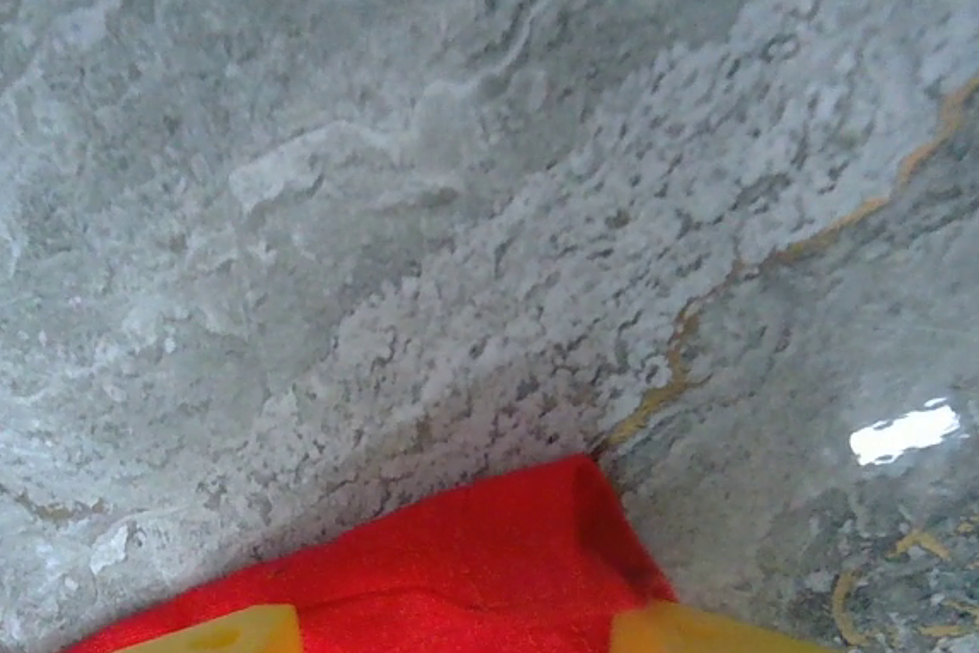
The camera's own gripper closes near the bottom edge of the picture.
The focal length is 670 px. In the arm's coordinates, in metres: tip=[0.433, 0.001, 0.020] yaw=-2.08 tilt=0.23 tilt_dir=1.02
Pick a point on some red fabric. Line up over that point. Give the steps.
Red fabric: pixel (457, 614)
Going straight down, the gripper lands at: (459, 626)
Offset right in the image ≈ 0.000 m
Offset up in the image ≈ 0.002 m
Image right, in the arm's axes = (cos(yaw), sin(yaw)) = (cos(-2.08), sin(-2.08)) = (-0.487, -0.873)
Image up, in the arm's axes = (-sin(yaw), cos(yaw)) = (0.873, -0.487)
Move = offset right × image right + offset up × image up = 0.000 × (-0.487, -0.873) + 0.002 × (0.873, -0.487) = (0.002, -0.001) m
Goal = tip + move = (0.433, 0.001) + (0.002, -0.001) = (0.435, 0.000) m
Length of the move = √(0.002² + (-0.001)²) = 0.002 m
Lined up before moving (within 0.02 m)? 0.002 < 0.02, so yes
